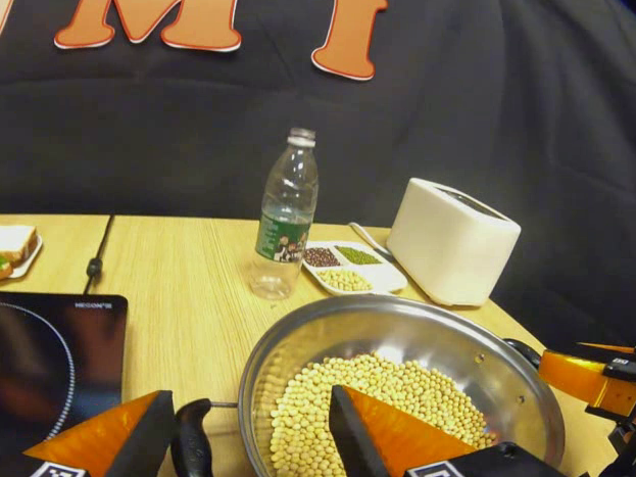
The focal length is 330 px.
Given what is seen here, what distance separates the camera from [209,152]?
0.562 m

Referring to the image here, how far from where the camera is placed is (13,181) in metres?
0.408

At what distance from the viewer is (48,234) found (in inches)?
13.99

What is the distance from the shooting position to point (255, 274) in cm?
34.3

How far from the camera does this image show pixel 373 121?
670mm

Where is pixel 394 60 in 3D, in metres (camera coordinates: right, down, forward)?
(0.195, -0.443, 0.615)

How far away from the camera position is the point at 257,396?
7.08 inches

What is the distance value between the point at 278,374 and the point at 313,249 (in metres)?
0.280

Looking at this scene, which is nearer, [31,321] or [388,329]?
[31,321]

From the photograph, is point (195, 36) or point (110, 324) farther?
point (195, 36)

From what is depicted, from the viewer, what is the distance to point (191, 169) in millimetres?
563

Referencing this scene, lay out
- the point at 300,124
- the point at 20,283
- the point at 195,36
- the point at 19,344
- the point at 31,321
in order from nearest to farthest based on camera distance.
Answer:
1. the point at 19,344
2. the point at 31,321
3. the point at 20,283
4. the point at 195,36
5. the point at 300,124

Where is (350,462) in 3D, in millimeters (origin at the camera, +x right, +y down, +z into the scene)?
(18, 92, 94)

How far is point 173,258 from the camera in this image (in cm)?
39.2

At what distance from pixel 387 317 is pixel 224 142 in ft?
1.502

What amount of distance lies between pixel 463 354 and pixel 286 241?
224 millimetres

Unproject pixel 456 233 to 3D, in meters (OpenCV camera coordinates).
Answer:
(0.183, -0.009, 0.400)

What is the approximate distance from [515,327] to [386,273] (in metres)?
0.241

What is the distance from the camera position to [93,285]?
11.59 inches

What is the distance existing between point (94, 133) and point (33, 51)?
0.242m

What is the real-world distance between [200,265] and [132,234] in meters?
0.131

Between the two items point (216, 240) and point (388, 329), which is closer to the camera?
point (388, 329)

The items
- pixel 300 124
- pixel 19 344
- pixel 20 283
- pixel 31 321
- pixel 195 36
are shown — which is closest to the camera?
pixel 19 344
